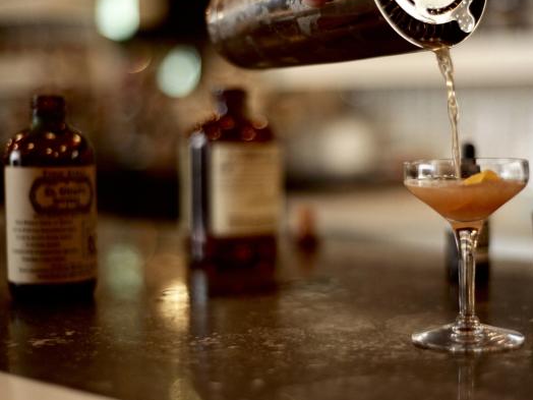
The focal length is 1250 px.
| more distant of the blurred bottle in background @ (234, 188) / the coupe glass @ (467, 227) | The blurred bottle in background. |
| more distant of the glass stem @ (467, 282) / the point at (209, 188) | The point at (209, 188). |
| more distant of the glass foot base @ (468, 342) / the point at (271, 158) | The point at (271, 158). |
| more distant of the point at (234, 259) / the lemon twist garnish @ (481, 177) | The point at (234, 259). |
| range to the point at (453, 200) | 0.873 meters. |
